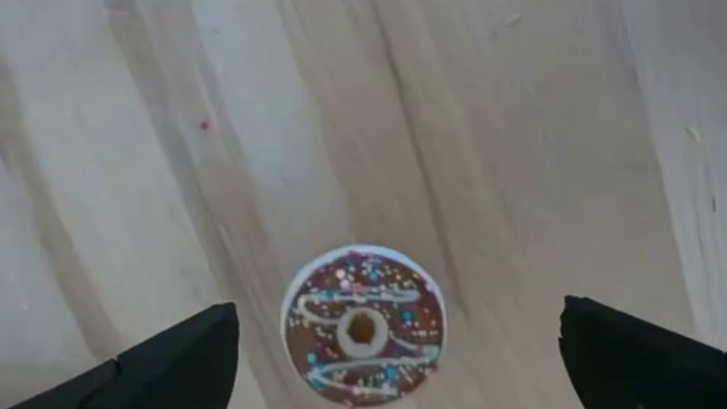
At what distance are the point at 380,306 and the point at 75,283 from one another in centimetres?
9.4

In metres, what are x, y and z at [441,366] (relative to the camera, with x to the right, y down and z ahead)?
(0.025, 0.052, 0.146)

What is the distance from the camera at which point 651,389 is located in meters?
0.076

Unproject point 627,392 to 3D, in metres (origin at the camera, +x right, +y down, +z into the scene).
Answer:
(0.047, 0.034, 0.082)

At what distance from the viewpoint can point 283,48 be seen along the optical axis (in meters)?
0.134

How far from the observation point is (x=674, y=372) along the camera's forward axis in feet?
0.233

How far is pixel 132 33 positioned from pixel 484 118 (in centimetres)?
10.3

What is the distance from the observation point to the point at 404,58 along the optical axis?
0.135 meters

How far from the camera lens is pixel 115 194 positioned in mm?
137

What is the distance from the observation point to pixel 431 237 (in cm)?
14.2

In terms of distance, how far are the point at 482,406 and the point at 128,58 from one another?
151 millimetres

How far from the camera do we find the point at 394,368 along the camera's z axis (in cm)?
12.8

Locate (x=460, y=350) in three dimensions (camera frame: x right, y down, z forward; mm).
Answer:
(31, 47, 146)

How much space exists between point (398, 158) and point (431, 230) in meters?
0.024

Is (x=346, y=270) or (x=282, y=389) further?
(x=282, y=389)

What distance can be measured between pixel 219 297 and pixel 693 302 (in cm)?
14.9

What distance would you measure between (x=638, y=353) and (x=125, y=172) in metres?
0.135

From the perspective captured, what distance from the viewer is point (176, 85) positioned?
0.134 meters

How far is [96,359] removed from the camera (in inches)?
5.60
